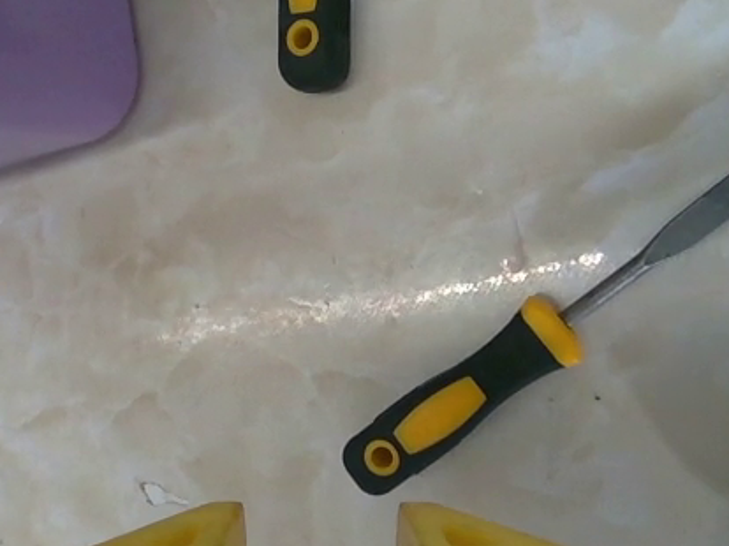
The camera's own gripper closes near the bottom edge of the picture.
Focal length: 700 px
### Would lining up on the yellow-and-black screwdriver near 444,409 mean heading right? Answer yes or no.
Yes

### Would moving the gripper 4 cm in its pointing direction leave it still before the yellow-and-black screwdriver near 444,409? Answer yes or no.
Yes

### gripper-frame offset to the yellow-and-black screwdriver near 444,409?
Right 2.8 cm, then down 2.1 cm, then forward 5.6 cm

